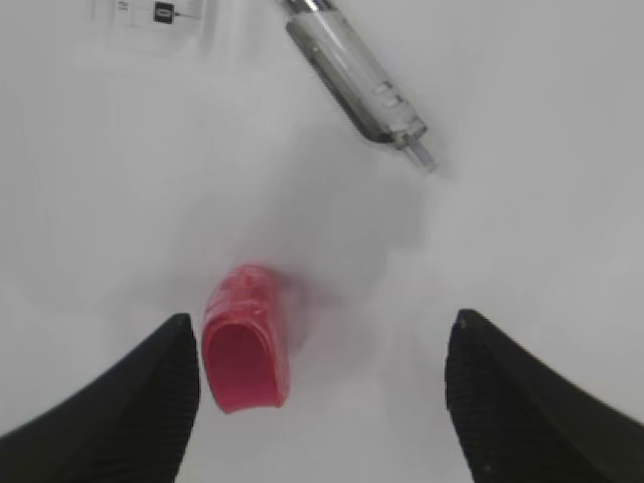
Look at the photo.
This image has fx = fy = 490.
Operator: how much to nudge the hand left or right for the grey pen located at x=354, y=75
A rough figure will do. Don't use digits.
Robot: one centimetre right
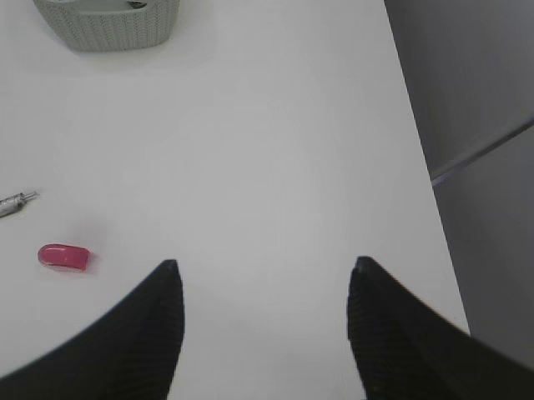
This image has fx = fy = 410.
Operator: how much to nudge the hand left or right for the pink sharpener located at x=52, y=254
A rough figure will do. Don't use digits.
Robot: eighteen centimetres left
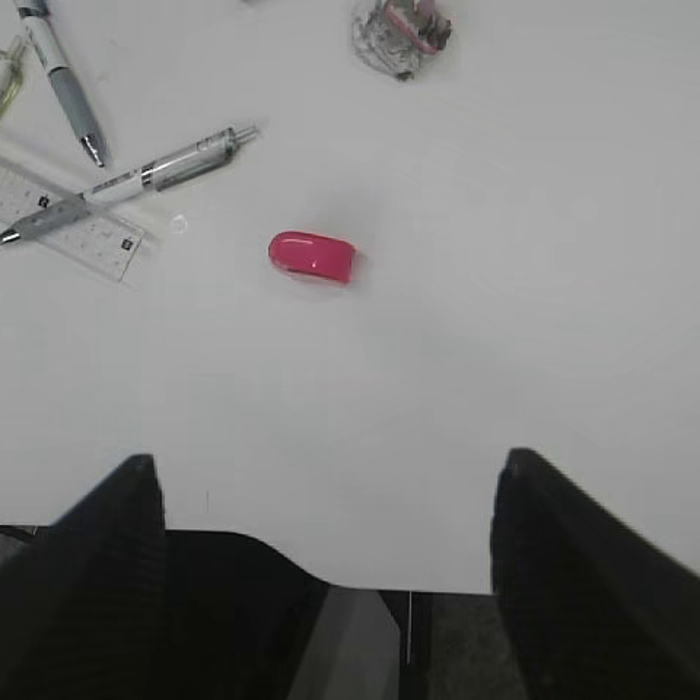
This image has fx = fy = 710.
Operator: how much to nudge the hand left or right for the small scrap located at x=397, y=32
A rough figure will do. Don't use digits.
Robot: four centimetres right
